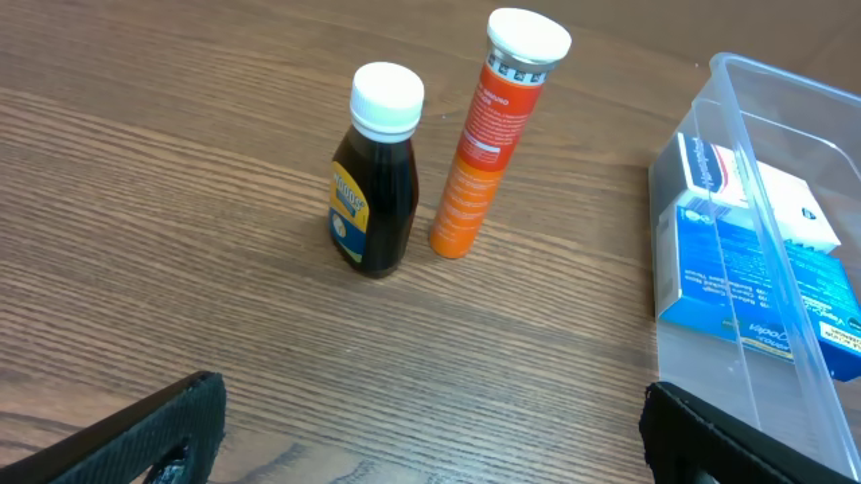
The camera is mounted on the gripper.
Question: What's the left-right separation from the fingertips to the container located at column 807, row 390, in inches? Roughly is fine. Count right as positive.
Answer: 6

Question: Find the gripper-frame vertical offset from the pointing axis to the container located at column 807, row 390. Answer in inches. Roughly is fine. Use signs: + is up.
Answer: -2

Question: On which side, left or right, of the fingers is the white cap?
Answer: left

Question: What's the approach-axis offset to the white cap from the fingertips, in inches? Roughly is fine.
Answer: 4

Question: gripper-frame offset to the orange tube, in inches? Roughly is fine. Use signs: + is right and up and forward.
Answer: (1, 1, 5)

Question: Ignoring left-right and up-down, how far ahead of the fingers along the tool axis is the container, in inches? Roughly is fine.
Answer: 2

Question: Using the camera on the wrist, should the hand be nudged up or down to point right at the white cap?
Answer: up

